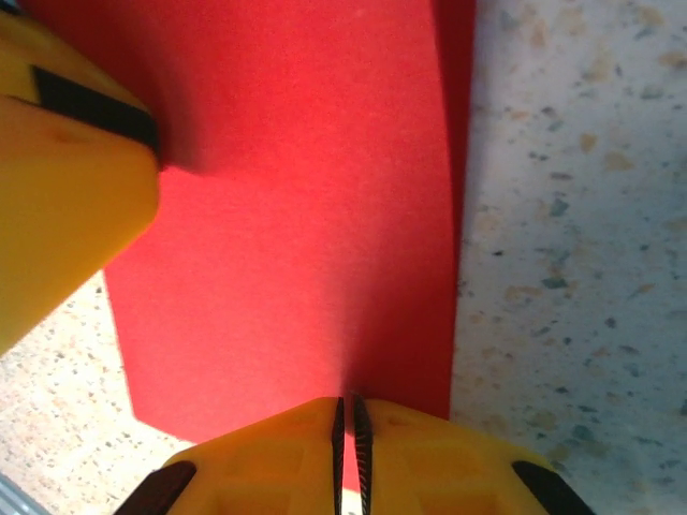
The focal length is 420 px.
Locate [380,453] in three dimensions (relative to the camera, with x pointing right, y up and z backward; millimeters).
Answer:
(6, -30, -65)

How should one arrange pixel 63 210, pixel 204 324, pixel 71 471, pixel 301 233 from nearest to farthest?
pixel 63 210 → pixel 301 233 → pixel 204 324 → pixel 71 471

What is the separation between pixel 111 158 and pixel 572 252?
0.235 feet

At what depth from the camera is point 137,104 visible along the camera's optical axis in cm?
8.4

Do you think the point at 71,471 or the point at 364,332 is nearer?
the point at 364,332

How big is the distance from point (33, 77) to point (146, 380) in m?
0.09

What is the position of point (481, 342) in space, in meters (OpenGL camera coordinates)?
(0.024, -0.014, -0.073)

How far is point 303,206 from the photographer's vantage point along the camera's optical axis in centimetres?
7.9

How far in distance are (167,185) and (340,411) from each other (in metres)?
0.06

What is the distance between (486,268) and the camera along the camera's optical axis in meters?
0.07

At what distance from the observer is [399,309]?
0.08 meters

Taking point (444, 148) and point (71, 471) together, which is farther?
point (71, 471)

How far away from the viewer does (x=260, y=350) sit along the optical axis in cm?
9.9

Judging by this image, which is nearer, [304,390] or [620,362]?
[620,362]

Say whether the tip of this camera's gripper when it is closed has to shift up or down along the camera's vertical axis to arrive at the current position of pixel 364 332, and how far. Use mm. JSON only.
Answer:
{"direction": "up", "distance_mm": 21}

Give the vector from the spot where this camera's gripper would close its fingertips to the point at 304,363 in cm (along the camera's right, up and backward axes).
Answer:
(-1.0, 1.2, -0.1)

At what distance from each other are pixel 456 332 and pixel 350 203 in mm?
30

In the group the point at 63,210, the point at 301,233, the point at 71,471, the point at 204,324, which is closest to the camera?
the point at 63,210

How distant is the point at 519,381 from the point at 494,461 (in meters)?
0.02

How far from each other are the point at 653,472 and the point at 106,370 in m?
0.15

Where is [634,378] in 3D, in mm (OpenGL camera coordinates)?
(44, -18, -63)

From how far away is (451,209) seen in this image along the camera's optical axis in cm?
6.6

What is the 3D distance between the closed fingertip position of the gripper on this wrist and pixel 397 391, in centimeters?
1.5

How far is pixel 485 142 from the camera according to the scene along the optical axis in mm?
61

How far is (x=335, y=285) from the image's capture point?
82 mm

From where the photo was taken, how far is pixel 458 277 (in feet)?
0.23

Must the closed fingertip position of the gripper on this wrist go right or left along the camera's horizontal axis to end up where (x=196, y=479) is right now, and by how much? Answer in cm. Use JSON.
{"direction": "left", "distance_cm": 2.2}
